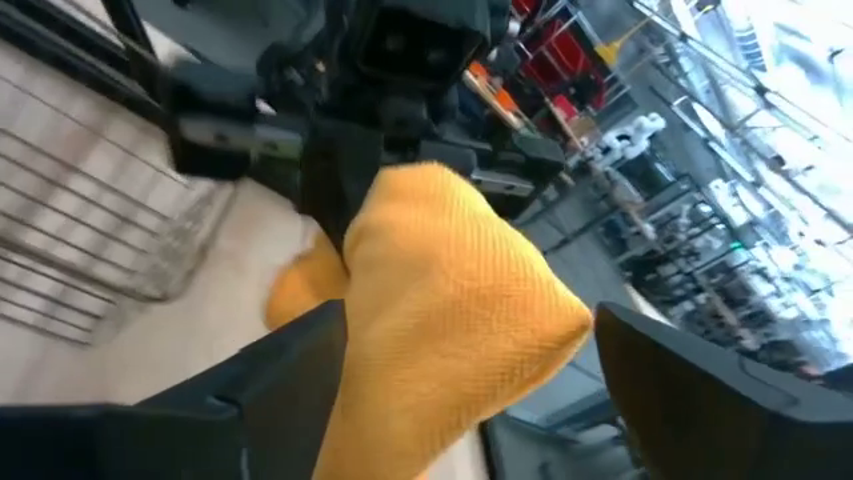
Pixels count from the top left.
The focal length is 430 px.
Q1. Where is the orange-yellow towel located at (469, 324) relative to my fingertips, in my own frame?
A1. Left by 0.1 cm, down by 0.1 cm, back by 0.3 cm.

